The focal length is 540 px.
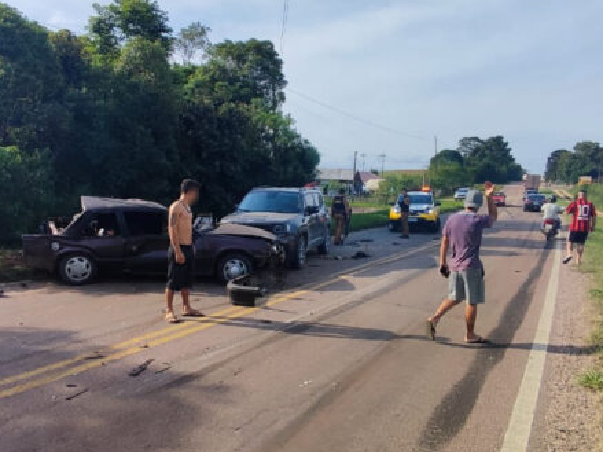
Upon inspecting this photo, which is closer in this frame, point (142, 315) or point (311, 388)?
point (311, 388)

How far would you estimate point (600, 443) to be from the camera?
3931 mm

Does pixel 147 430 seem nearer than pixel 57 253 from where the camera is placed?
Yes

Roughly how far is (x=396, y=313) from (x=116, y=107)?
489 inches

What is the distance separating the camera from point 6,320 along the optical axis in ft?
21.7

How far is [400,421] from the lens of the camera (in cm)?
424

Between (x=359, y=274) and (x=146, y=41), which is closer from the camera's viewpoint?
(x=359, y=274)

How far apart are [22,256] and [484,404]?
8.22 m

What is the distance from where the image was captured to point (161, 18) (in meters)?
25.7

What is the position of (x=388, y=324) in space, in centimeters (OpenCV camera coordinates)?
(112, 129, 712)

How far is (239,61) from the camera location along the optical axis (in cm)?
4099

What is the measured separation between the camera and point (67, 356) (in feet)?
17.5

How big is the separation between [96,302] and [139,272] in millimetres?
1785

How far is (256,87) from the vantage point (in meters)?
40.4

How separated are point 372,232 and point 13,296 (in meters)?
16.0

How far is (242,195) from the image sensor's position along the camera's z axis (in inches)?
837

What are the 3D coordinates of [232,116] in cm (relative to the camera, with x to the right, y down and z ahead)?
(-275, -437, 2132)

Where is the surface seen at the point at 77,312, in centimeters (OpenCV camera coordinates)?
(-304, 117, 717)

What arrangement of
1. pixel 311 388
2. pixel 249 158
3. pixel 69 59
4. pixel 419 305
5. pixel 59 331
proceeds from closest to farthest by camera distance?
pixel 311 388
pixel 59 331
pixel 419 305
pixel 69 59
pixel 249 158

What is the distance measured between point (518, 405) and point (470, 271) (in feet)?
6.15

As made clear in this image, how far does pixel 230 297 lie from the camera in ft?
26.2

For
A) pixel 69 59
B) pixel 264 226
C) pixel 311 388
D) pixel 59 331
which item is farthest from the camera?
pixel 69 59

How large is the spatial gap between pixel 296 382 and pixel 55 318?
367 centimetres
